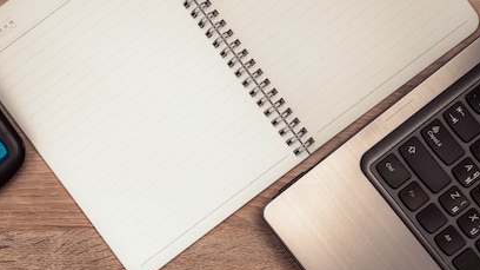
Prompt: I'm wondering how far pixel (171,131) is from the laptop key @ (424,164).
Response: roughly 16.7 cm

Prompt: How far is pixel (54,241) to pixel (377,145)?
Response: roughly 22.1 cm

Prompt: Report the depth value at the laptop key @ (424,164).
Response: roughly 73.1 cm

Prompt: Give me the depth of pixel (377,145).
Response: roughly 74.3 cm

Prompt: Guess how far pixel (54,241) is from the lens.
Response: roughly 77.0 cm

Prompt: Report the depth value at pixel (254,73).
Response: roughly 77.5 cm

Prompt: What's the z-distance of pixel (171,131) from the camera?
Response: roughly 77.2 cm

